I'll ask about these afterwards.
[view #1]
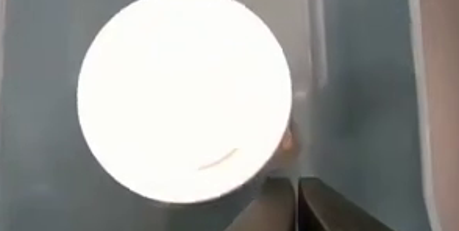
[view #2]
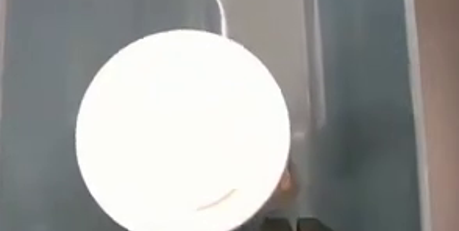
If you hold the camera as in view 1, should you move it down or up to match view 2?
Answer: up
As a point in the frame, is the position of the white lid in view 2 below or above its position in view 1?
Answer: below
